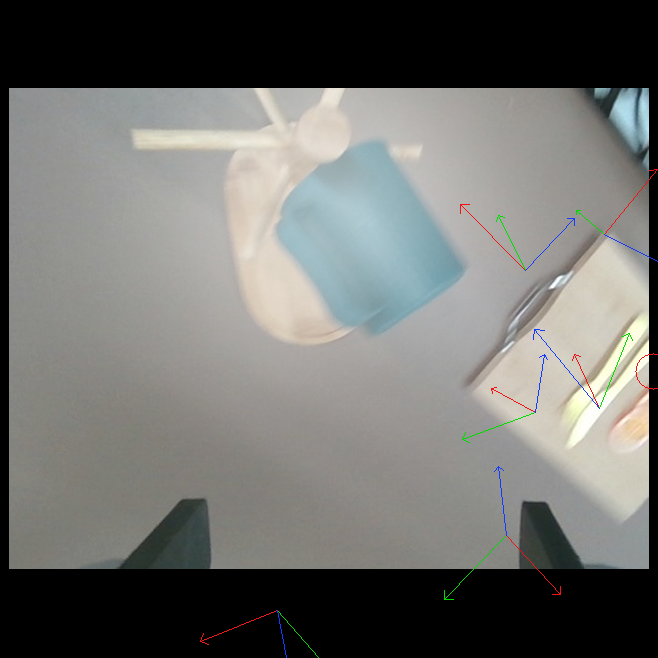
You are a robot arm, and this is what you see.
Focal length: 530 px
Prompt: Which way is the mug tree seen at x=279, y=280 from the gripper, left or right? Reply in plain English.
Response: To reach the mug tree seen at x=279, y=280, the hand has to go left.

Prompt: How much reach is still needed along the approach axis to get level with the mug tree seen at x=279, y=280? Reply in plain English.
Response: In the gripper's forward direction, the gap from the tips to the mug tree seen at x=279, y=280 measures 14.6 in.

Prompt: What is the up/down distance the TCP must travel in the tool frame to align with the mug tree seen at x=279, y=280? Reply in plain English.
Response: In the tool frame, the up-or-down offset from the tool line to the mug tree seen at x=279, y=280 is 3.2 in up.

